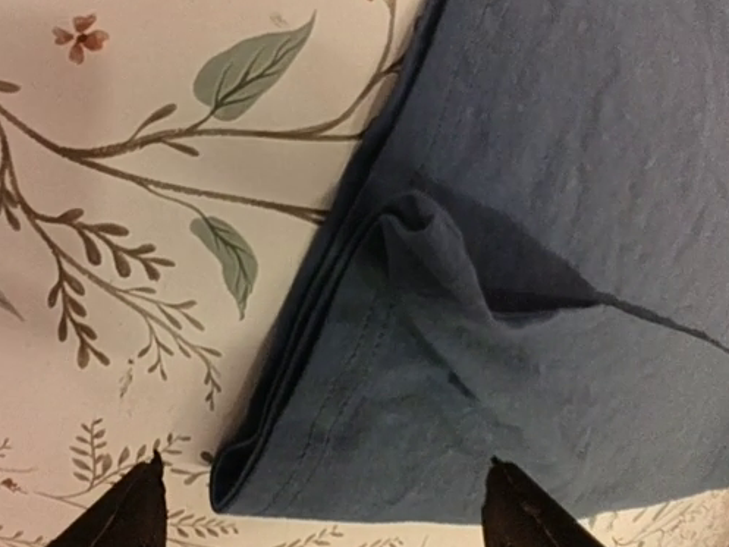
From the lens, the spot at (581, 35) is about 137 millimeters away.
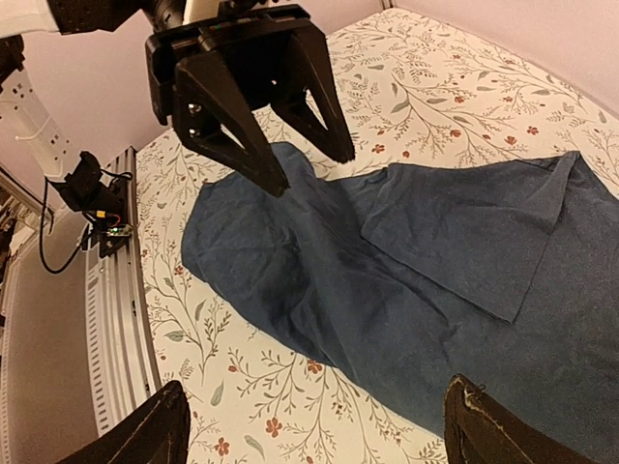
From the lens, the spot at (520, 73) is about 408 millimeters away.
